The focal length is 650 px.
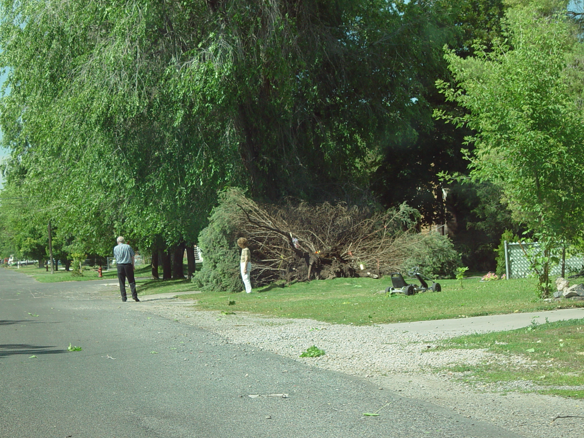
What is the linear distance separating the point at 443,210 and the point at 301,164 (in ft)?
40.7

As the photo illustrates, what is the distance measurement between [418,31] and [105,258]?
5923 centimetres

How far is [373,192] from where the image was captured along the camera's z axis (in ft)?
92.1

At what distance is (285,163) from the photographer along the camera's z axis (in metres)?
22.7

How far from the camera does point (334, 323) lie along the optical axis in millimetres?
11745

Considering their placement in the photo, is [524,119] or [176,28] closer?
[524,119]

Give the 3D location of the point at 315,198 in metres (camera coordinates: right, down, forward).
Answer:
(0.81, -0.73, 22.68)

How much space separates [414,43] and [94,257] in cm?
5587

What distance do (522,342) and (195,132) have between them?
1467cm

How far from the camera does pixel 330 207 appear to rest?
21535 millimetres

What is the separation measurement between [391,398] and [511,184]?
7399mm

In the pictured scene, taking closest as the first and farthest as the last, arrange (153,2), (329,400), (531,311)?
(329,400) < (531,311) < (153,2)

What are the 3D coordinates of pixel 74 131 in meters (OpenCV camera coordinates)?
(-7.09, -2.83, 20.89)

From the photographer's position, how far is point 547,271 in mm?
12648

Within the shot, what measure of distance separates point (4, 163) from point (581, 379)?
115 feet

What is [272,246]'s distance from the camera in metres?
21.8

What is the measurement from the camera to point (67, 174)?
2390 centimetres

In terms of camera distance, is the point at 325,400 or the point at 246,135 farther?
the point at 246,135

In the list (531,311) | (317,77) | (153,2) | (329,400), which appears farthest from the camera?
(317,77)

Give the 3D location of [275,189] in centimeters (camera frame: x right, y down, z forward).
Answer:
(-58, -106, 2301)

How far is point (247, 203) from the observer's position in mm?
20829

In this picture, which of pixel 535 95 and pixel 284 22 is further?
pixel 284 22

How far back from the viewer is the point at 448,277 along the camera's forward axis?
78.8 feet
